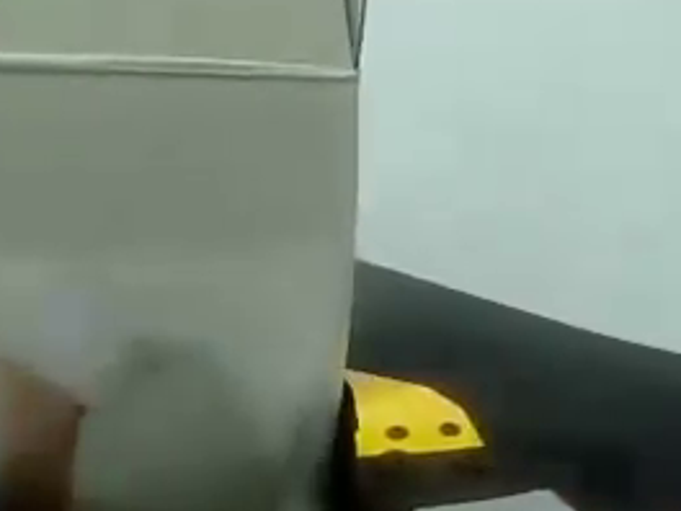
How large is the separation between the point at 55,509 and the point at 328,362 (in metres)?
0.051

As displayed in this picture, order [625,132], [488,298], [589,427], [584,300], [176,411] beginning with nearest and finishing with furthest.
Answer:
[176,411], [589,427], [625,132], [584,300], [488,298]

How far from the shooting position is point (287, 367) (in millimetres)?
87

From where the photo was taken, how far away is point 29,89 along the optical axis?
5.8cm

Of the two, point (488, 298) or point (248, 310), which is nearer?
point (248, 310)

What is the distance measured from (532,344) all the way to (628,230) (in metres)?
0.119

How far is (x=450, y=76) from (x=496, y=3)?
3.53 inches

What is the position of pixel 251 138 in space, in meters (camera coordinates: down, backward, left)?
(-0.017, -0.075, 0.013)

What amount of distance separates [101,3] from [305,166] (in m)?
0.038

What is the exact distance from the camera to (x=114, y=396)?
0.241 ft

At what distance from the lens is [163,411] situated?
0.255 feet

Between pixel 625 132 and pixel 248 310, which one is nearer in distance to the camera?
pixel 248 310

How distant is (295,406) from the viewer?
0.294 feet

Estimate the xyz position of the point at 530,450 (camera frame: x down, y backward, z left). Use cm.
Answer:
(11.0, -27.9, -11.1)

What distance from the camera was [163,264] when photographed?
0.073 m

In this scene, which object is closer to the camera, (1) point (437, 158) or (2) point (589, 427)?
(2) point (589, 427)

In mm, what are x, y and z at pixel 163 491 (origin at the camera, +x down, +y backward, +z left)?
(40, -81, 25)

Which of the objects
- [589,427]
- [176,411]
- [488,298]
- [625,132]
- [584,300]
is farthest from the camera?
[488,298]

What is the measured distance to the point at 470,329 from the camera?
0.457 metres

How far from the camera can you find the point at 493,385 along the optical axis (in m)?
0.357

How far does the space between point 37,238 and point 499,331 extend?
428 millimetres

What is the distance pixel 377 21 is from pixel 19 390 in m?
0.592

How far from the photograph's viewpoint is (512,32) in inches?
18.05
